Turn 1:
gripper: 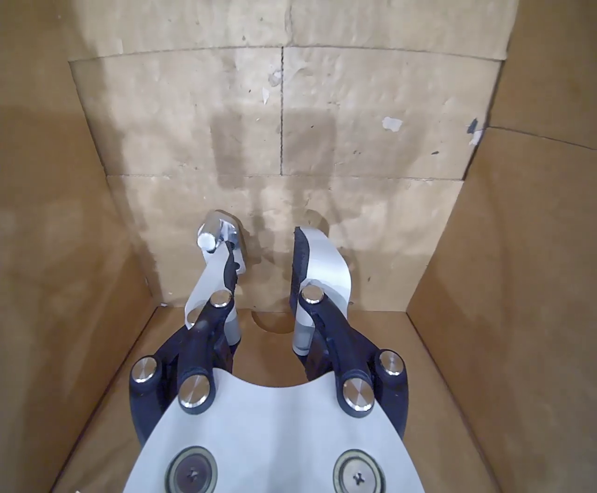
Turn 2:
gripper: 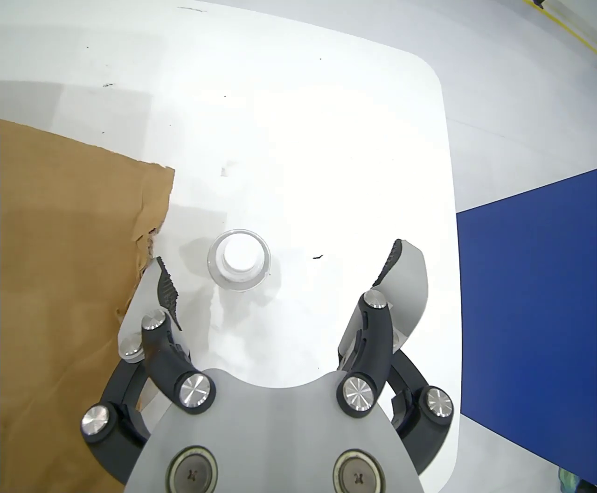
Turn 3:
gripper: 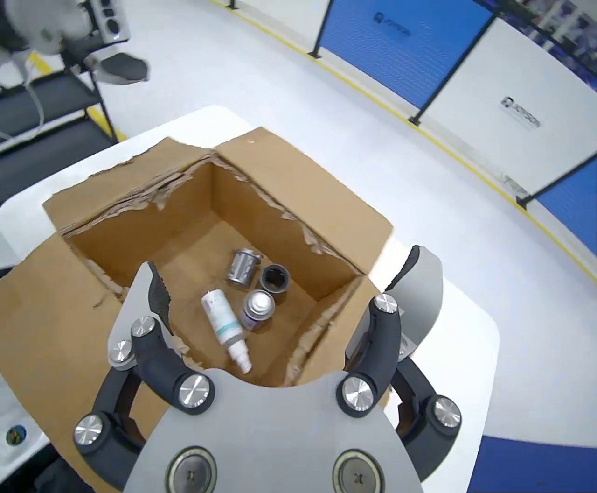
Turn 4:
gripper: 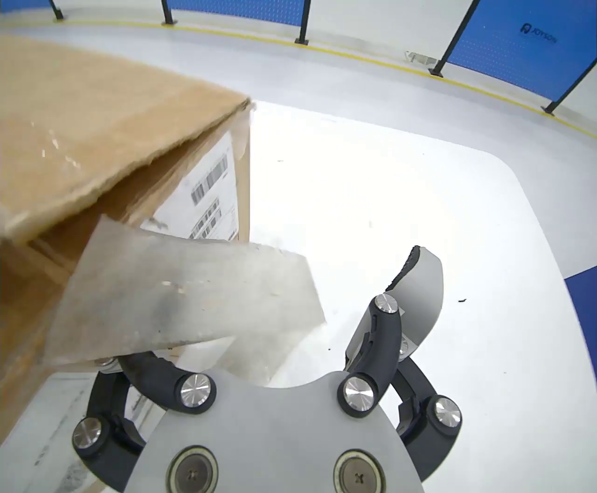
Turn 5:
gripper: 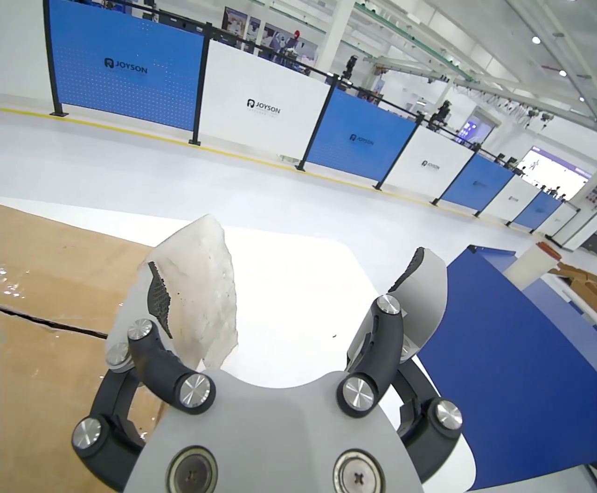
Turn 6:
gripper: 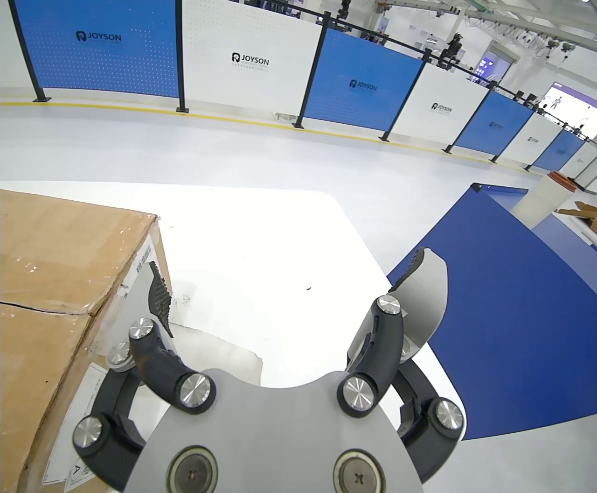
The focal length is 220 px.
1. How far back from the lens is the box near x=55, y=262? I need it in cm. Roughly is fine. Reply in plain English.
19 cm from the camera.
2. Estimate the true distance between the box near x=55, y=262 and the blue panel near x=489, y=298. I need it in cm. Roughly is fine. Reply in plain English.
Estimated: 92 cm.
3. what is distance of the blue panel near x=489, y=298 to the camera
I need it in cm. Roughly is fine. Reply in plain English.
I'd say 62 cm.
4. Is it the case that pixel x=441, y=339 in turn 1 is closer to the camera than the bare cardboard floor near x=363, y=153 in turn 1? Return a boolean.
False
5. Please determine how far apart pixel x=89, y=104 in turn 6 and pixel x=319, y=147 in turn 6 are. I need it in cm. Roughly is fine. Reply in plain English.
roughly 237 cm
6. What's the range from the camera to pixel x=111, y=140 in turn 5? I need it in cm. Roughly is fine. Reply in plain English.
Approximately 215 cm.
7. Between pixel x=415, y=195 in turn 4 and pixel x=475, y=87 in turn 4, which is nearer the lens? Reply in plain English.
Should be pixel x=415, y=195 in turn 4.
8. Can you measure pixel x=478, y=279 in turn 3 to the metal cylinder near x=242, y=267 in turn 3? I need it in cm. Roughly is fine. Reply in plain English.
~187 cm
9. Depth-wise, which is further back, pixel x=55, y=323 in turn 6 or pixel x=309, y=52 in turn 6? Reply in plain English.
That would be pixel x=309, y=52 in turn 6.
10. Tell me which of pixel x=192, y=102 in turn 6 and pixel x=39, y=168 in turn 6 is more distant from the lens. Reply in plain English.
That would be pixel x=192, y=102 in turn 6.
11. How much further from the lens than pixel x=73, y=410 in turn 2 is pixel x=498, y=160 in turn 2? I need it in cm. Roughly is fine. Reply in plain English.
102 cm more distance.
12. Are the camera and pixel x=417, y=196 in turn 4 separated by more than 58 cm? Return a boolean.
False
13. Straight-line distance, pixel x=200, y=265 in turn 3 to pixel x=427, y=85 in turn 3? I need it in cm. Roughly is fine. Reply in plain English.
They're about 286 cm apart.
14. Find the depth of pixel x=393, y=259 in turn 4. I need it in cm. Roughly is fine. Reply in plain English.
The camera is 27 cm from pixel x=393, y=259 in turn 4.
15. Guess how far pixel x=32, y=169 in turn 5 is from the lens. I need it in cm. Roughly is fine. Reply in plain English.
153 cm, roughly.
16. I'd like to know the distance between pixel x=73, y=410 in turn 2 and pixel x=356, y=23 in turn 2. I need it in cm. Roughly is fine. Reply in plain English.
Estimated: 180 cm.
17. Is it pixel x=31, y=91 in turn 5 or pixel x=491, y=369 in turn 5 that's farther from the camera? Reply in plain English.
Pixel x=31, y=91 in turn 5 is the farther one.
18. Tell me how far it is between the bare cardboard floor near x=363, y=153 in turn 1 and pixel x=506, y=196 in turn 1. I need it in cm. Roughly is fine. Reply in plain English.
Roughly 8 cm in a straight line.
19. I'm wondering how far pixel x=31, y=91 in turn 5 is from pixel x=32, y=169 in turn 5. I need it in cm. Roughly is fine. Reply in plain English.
About 122 cm.
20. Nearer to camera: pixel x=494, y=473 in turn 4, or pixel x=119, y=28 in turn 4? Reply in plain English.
Pixel x=494, y=473 in turn 4 sits closer.
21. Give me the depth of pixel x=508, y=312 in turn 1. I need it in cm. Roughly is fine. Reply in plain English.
Around 10 cm.
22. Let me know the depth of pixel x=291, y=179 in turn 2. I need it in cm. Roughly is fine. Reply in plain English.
Looks like 26 cm.
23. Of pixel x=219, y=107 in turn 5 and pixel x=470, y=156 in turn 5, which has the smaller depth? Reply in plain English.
Pixel x=219, y=107 in turn 5, I think.
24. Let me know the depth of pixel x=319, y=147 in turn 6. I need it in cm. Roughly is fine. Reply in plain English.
Pixel x=319, y=147 in turn 6 sits about 260 cm away.
